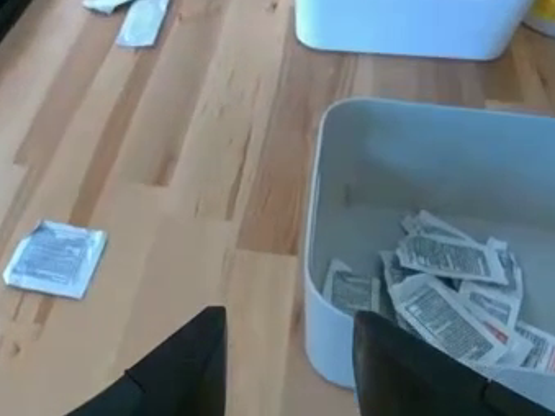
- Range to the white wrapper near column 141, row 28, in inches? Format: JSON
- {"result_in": 18.7}
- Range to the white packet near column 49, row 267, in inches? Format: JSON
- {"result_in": 12.5}
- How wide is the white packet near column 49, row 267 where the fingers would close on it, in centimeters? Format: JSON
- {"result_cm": 5.2}
